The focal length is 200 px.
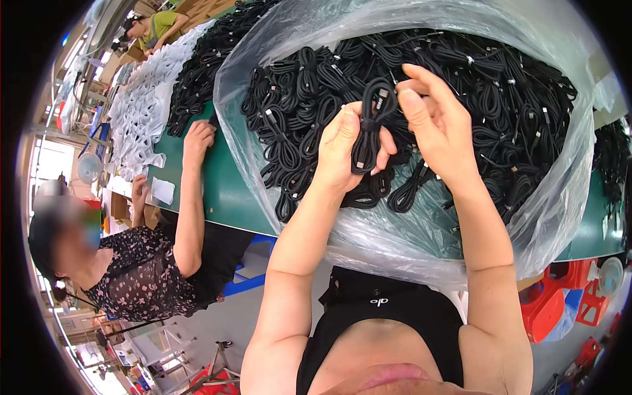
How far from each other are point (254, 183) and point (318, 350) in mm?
292

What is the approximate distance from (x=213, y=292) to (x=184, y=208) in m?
0.35

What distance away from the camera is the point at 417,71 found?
156 millimetres

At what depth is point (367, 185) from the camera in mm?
338

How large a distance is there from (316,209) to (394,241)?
5.91 inches

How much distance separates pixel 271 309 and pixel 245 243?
0.39 m

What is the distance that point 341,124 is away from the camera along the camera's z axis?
21.5cm

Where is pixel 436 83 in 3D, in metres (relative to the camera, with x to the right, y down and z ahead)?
(0.096, -0.110, 0.145)

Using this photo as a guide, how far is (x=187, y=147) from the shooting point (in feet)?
1.26

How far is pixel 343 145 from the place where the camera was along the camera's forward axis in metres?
0.21

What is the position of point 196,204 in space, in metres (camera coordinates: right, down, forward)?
(-0.325, 0.005, 0.403)

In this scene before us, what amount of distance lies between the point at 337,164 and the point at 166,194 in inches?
22.97

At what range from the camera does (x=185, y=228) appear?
37.3cm

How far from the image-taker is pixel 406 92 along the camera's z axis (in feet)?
0.47

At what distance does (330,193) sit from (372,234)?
0.12 metres

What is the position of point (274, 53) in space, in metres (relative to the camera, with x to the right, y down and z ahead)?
(-0.123, -0.315, 0.328)

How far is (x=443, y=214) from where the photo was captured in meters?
0.32

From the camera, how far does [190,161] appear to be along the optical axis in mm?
388
